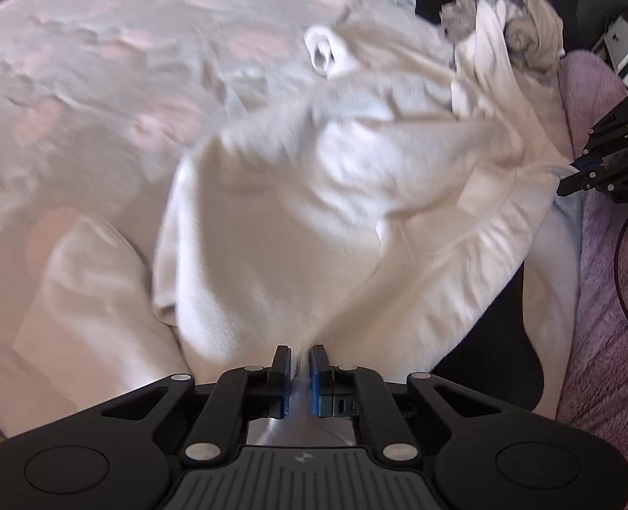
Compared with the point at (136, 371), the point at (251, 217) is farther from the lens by 4.0 cm.
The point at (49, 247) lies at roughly 21.2 cm from the camera.
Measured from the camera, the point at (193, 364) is 17.1 cm away.
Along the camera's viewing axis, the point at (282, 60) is 30.3 cm out.
